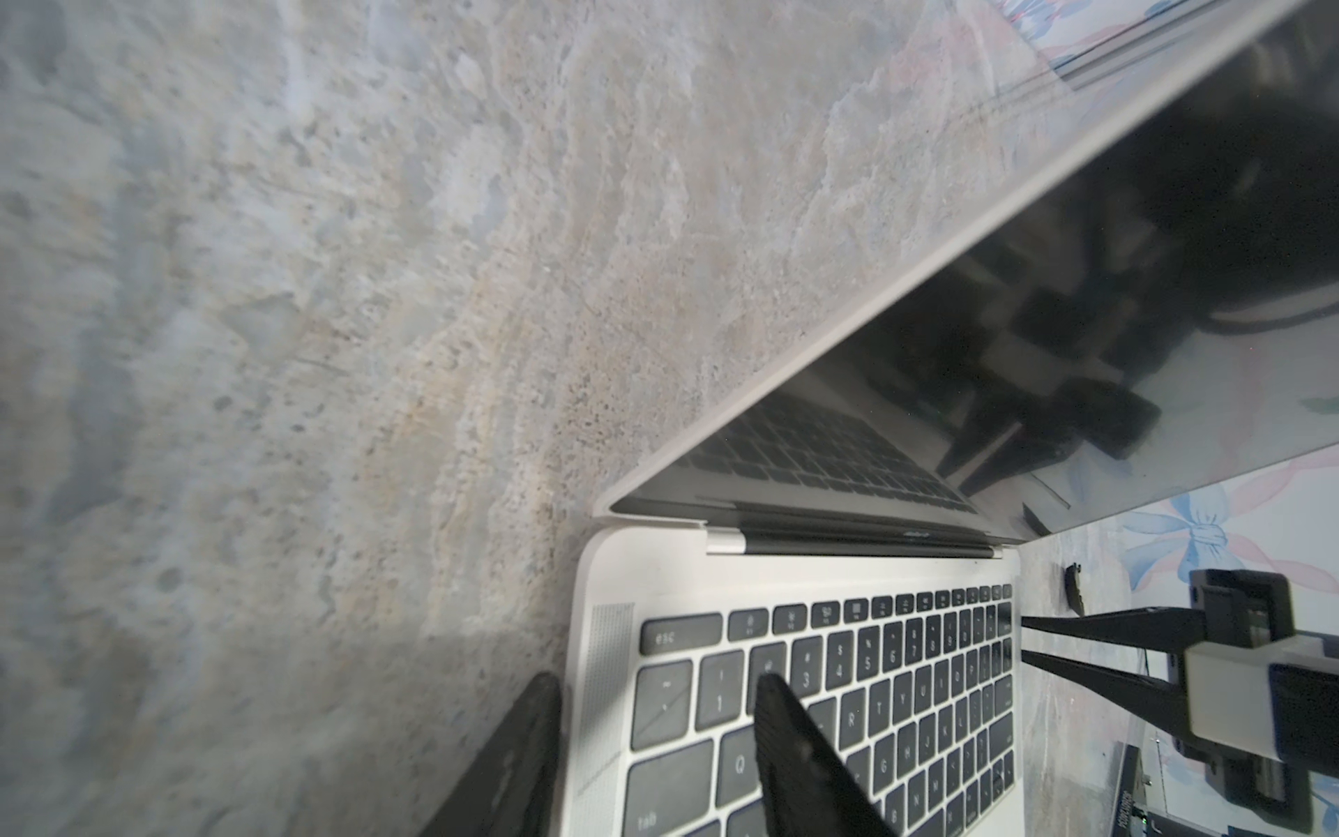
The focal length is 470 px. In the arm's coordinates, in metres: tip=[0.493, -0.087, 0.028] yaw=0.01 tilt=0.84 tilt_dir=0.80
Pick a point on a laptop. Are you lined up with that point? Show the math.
Laptop: at (1085, 309)
Where the gripper would land if it went straight down: (643, 680)
Error right in the image: about 0.020 m
Error up in the image: about 0.062 m
Image right, in the arm's axes = (cos(yaw), sin(yaw)) = (cos(0.01), sin(0.01)) = (1.000, 0.010)
Image up, in the arm's axes = (-sin(yaw), cos(yaw)) = (-0.010, 1.000)
Move = error right * image right + error up * image up = 0.020 * (1.000, 0.010) + 0.062 * (-0.010, 1.000) = (0.019, 0.062) m
Target = tip + move = (0.493, -0.087) + (0.019, 0.062) = (0.512, -0.025) m
Length of the move = sqrt(0.019^2 + 0.062^2) = 0.065 m
Lined up (within 0.02 m)? 0.065 >= 0.02, so no
